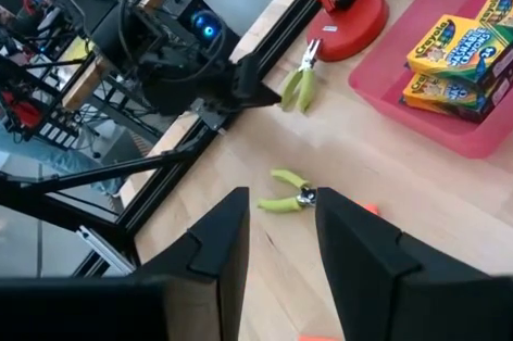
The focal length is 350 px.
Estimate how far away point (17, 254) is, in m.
3.479
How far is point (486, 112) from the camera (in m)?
0.384
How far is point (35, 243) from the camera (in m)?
3.345
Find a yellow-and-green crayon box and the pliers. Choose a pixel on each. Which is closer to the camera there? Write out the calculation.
Yellow-and-green crayon box: pixel (466, 51), depth ≈ 39.2 cm
Pliers: pixel (300, 78), depth ≈ 62.5 cm
Depths: 39.2 < 62.5
Closer to the camera: yellow-and-green crayon box
